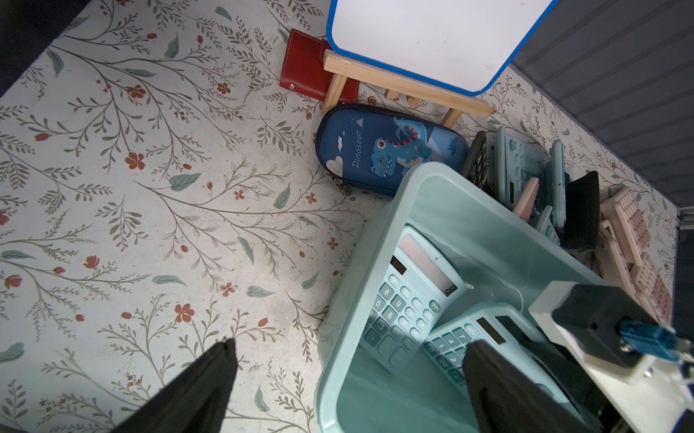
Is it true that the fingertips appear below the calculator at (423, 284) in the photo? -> yes
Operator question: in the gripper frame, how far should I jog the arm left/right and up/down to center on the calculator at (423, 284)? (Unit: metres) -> right by 0.099 meters; down by 0.128 meters
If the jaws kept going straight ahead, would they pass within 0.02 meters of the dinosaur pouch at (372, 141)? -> no
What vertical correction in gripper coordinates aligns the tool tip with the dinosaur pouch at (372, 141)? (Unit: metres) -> up by 0.025 meters
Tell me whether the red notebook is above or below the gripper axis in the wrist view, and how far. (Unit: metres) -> up by 0.101 meters
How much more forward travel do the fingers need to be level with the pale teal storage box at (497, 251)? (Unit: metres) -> 0.162 meters
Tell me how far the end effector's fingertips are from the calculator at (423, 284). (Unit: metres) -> 0.242 meters
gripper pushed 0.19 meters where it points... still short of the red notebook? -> yes
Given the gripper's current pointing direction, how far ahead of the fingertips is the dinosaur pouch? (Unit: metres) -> 0.263 meters
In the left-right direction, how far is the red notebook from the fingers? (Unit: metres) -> left by 0.054 meters
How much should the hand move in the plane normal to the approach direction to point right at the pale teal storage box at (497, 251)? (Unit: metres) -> right by 0.168 meters; down by 0.067 meters
